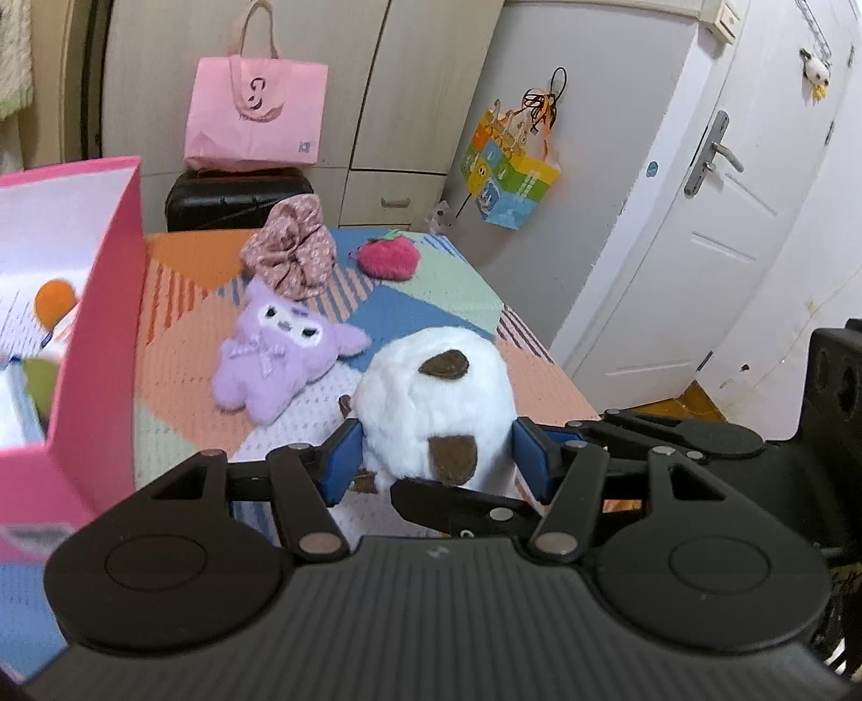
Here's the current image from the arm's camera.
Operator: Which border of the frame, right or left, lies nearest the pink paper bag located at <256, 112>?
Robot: Left
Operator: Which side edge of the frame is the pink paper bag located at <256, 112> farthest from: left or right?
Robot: Right
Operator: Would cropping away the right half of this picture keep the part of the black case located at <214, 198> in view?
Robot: Yes
